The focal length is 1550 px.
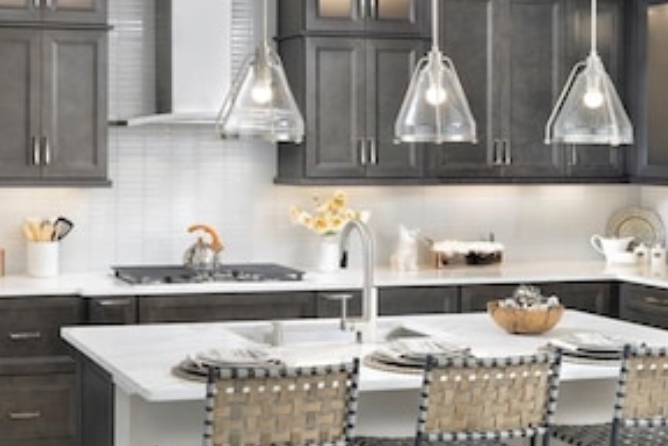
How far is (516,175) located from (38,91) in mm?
2527

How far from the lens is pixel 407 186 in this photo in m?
8.34

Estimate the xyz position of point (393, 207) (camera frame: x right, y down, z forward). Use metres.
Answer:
(0.32, -0.08, 8.36)

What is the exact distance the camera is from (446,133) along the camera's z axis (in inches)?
193

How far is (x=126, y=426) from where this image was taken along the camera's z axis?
4732 millimetres

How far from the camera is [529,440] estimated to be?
5024 mm

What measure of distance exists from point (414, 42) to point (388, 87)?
0.87 feet

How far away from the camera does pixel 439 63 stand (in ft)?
16.1

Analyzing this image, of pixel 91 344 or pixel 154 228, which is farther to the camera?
pixel 154 228

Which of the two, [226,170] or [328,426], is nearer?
[328,426]

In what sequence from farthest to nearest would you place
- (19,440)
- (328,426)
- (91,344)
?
(19,440), (91,344), (328,426)

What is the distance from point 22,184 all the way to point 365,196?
1870 millimetres

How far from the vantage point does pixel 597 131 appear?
487 centimetres

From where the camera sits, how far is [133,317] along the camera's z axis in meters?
7.16

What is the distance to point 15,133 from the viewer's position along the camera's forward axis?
7346mm

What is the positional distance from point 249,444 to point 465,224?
452 centimetres

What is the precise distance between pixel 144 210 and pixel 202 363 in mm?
3512

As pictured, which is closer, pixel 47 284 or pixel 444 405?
pixel 444 405

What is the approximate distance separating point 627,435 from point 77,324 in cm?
319

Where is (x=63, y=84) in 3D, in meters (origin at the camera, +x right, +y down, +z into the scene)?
(-1.28, -0.65, 7.41)

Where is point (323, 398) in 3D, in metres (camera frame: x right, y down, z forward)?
(-0.03, 0.47, 4.20)

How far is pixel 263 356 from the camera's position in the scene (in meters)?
4.68

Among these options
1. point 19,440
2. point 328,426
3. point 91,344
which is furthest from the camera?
point 19,440
